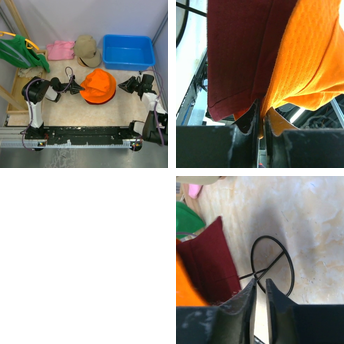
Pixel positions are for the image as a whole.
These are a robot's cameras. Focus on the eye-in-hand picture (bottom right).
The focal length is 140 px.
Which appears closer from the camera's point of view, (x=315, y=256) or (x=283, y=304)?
(x=283, y=304)

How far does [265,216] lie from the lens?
274 millimetres

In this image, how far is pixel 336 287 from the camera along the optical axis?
0.184 metres

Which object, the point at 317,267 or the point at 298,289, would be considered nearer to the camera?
the point at 317,267

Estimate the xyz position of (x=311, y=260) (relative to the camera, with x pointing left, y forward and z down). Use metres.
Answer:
(-0.080, 0.208, 0.001)

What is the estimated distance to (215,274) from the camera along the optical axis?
0.175 metres

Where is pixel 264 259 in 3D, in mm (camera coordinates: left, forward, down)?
(-12, 310, 0)

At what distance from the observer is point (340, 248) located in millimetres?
168

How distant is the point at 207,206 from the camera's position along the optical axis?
55.2cm

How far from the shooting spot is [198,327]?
0.031 meters

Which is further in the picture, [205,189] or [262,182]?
[205,189]

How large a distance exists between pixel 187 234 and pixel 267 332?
0.479 m

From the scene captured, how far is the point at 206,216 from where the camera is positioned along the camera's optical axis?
0.590 m

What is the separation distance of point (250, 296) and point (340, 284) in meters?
0.143

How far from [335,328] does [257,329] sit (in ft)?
1.473

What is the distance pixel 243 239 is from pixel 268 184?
0.160 meters

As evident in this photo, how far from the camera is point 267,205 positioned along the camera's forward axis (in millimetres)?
264
